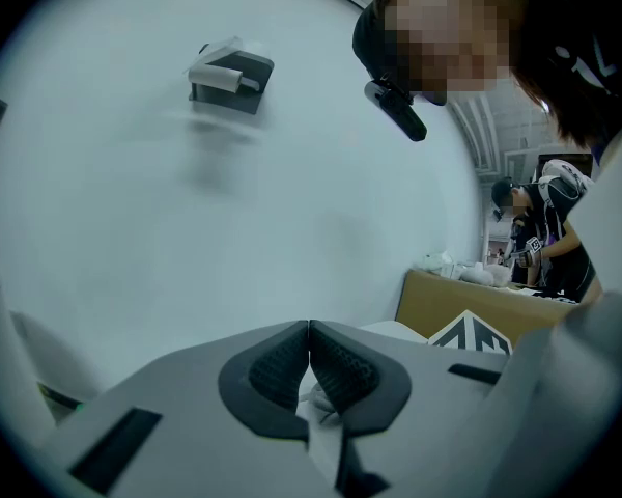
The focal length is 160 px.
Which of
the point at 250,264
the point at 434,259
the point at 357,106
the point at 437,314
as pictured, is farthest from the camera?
the point at 434,259

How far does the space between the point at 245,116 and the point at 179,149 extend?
0.175 meters

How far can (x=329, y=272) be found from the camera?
1.516 feet

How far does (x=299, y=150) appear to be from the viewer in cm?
37.5

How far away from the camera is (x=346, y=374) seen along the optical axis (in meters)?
0.070

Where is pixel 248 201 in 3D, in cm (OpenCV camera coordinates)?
(-14.4, -10.8, 33.7)

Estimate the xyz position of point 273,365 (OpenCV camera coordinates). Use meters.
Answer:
(-0.020, 0.061, 0.070)

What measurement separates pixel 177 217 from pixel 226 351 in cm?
33.9

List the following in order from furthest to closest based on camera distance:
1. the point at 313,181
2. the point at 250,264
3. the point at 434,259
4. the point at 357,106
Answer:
the point at 434,259 → the point at 357,106 → the point at 313,181 → the point at 250,264

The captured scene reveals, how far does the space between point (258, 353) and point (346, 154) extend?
53.3 centimetres

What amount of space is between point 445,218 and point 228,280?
4.067 feet

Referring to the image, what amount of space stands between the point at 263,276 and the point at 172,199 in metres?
0.273

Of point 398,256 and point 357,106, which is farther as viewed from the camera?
point 398,256

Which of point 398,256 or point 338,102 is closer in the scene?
point 338,102

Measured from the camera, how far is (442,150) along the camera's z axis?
0.808 m

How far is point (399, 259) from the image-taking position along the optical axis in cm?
62.7

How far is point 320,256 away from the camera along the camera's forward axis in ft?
1.452

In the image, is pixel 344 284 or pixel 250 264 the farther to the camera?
pixel 344 284

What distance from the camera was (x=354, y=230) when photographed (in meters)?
0.488

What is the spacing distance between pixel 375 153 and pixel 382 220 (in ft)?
0.833

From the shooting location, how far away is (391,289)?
0.628m

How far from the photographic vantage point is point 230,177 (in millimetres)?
311

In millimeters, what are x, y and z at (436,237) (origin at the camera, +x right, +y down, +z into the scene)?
(766, -70, 804)
